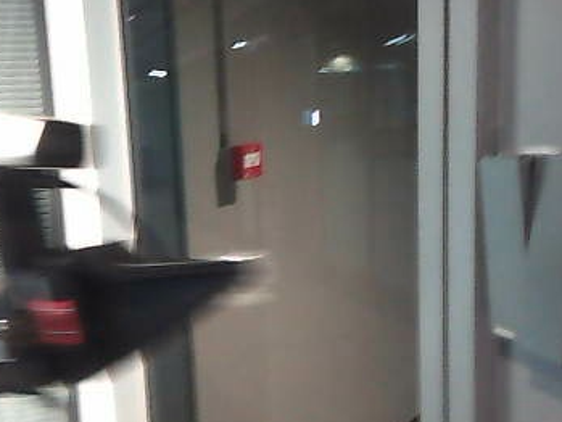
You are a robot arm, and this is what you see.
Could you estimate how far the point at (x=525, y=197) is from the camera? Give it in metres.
I'd say 0.318 metres.
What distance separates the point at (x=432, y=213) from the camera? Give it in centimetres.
37.0 centimetres, roughly.
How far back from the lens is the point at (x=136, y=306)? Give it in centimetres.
Maybe 32.7 centimetres.
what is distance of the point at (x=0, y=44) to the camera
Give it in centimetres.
It's 176.1 centimetres away.
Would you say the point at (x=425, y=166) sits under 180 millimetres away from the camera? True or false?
false
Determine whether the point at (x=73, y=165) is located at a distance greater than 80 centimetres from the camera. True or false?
false
